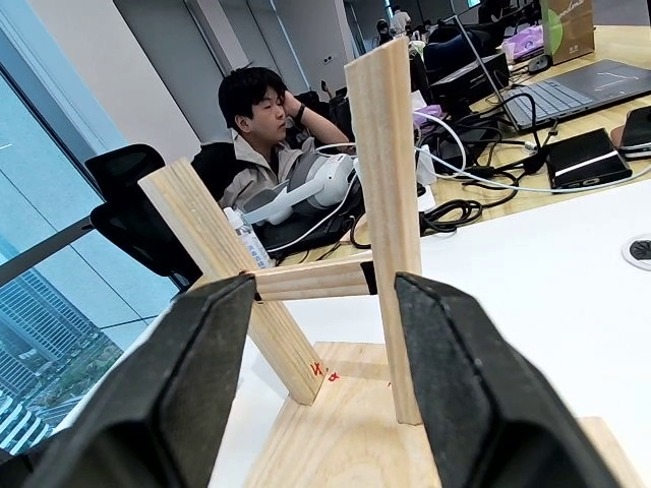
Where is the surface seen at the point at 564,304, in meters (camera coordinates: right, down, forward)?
(0.202, 0.035, 0.262)

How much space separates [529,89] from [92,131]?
66.57 inches

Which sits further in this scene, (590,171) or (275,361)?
(590,171)

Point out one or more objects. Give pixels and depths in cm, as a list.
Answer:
- upright leg [387,202]: 14.2 cm

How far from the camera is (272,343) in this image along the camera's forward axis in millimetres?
245

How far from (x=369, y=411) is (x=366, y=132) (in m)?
0.195

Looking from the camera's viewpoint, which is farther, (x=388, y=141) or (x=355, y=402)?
(x=355, y=402)

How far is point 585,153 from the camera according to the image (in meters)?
0.434

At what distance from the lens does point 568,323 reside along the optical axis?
0.810 ft

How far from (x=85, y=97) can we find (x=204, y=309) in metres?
1.734

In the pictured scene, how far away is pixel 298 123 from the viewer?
3.886 feet

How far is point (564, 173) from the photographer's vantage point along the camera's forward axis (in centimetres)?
41.9

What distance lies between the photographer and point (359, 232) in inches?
21.99

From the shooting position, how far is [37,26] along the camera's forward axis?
3.812 ft

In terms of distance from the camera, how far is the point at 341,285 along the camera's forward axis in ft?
0.631

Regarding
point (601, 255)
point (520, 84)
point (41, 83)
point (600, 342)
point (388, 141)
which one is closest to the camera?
point (388, 141)

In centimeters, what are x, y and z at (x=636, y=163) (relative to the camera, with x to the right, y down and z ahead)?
(38.6, -12.4, 37.8)

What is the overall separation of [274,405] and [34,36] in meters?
1.748
